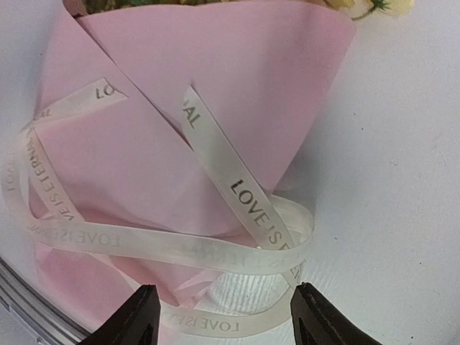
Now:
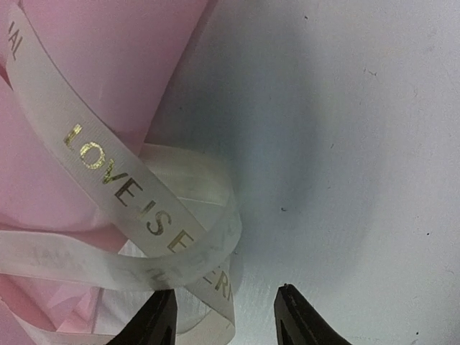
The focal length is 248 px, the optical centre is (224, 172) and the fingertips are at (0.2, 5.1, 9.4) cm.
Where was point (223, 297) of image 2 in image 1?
[296, 283]
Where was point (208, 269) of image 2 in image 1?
[293, 265]
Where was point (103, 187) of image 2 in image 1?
[248, 215]
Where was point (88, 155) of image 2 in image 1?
[243, 197]
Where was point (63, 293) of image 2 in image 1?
[198, 278]
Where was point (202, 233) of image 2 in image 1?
[294, 246]
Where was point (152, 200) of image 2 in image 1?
[273, 225]
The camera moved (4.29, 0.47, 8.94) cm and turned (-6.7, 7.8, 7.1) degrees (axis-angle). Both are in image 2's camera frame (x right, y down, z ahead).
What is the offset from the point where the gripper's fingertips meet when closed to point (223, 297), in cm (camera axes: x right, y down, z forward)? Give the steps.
Match in image 1: (296, 283)
Lens distortion: too large to triangulate
Depth ≈ 10.2 cm
Right of the camera ≈ -0.1 cm
Down from the camera ≈ 5.6 cm
Offset = (right, down, depth) − fingertips = (-0.1, 5.6, 10.2) − (0.2, 5.1, 9.4) = (-0.3, 0.5, 0.8) cm
Between the fingers? maybe
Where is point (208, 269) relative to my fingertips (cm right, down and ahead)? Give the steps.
Match in image 1: (293, 265)
Lens distortion: too large to triangulate
Depth ≈ 9.2 cm
Right of the camera ≈ -0.6 cm
Down from the camera ≈ 3.8 cm
Offset = (right, down, depth) − fingertips = (-0.6, 3.8, 9.2) − (0.2, 5.1, 9.4) = (-0.8, -1.3, -0.2) cm
Between the fingers? maybe
